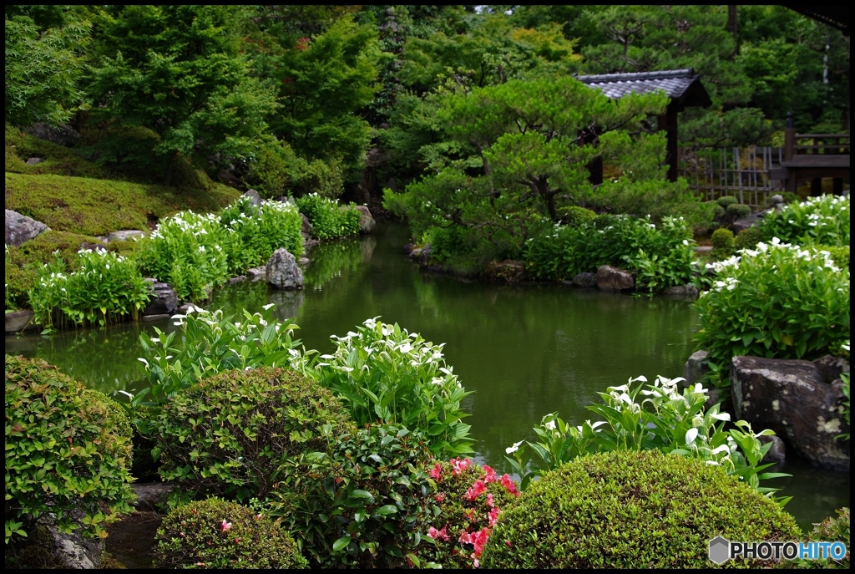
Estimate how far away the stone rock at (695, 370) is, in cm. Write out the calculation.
Endpoints: (698, 350), (693, 384)
Real size ≈ 28.9 cm
Size in the image = √((698 − 693)² + (384 − 350)²) = 34 px
Focal length ≈ 730 px
Distance from the camera = focal length × real size ÷ size in the image = 730 × 28.9 ÷ 34 = 620.5 cm
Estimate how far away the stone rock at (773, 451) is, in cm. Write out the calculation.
Endpoints: (772, 435), (772, 461)
Real size ≈ 18.0 cm
Size in the image = 461 − 435 = 26 px
Distance from the camera = focal length × real size ÷ size in the image = 730 × 18.0 ÷ 26 = 505.4 cm
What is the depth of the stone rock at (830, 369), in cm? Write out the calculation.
Endpoints: (820, 375), (847, 359)
Real size ≈ 22.2 cm
Size in the image = √((847 − 820)² + (375 − 359)²) = 31 px
Distance from the camera = focal length × real size ÷ size in the image = 730 × 22.2 ÷ 31 = 522.8 cm
